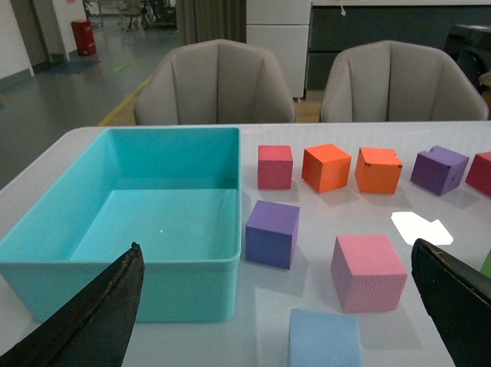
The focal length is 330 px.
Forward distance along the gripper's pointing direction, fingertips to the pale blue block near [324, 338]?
0.091 m
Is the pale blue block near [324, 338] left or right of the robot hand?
right
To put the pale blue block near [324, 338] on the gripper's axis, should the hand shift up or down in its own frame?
down
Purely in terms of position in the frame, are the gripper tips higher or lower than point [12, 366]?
higher
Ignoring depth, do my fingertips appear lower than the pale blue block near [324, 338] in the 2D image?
no
